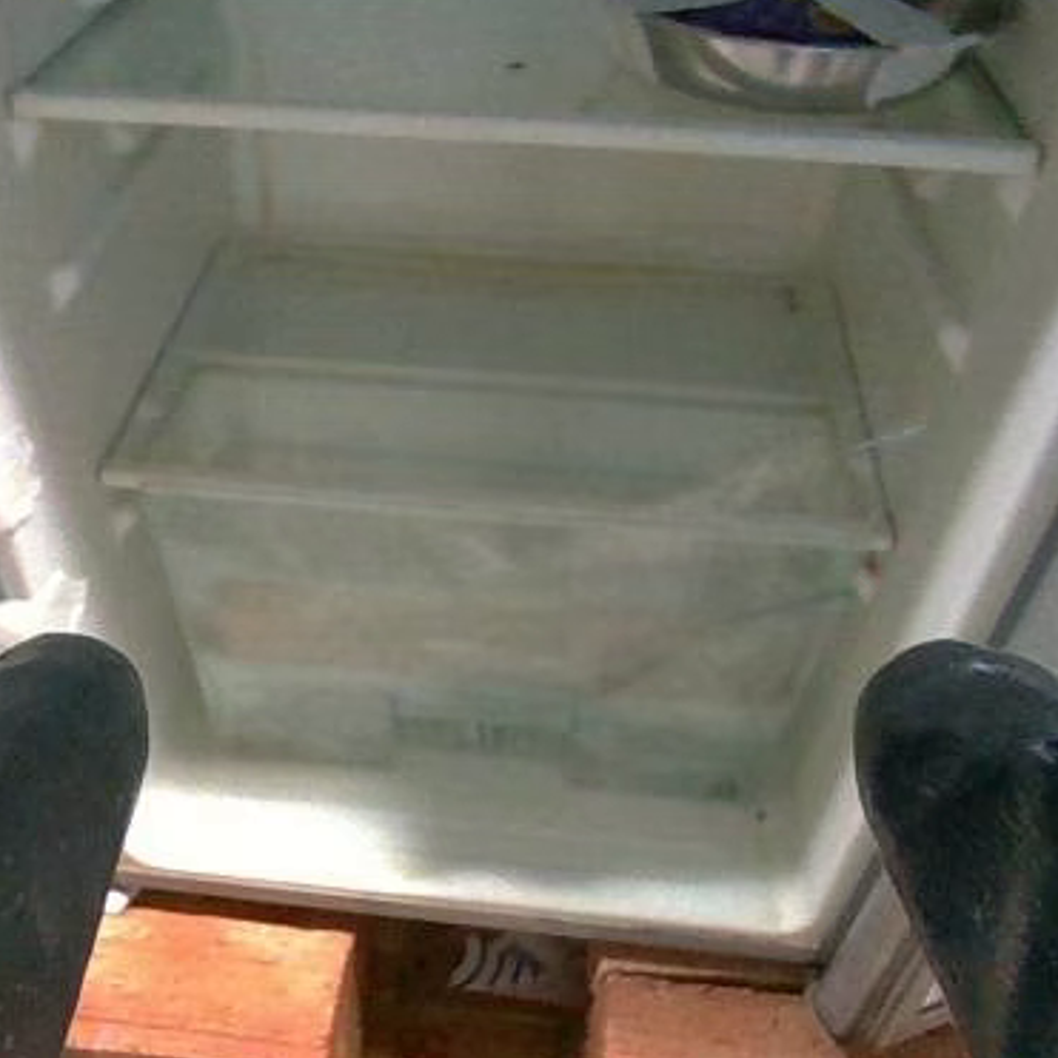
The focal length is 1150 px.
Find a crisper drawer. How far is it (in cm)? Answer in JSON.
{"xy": [625, 657], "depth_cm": 62.4}
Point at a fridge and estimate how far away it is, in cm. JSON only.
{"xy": [377, 349], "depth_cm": 66.3}
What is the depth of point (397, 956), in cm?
86.4
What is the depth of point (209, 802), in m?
0.69
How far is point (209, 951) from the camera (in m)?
0.68
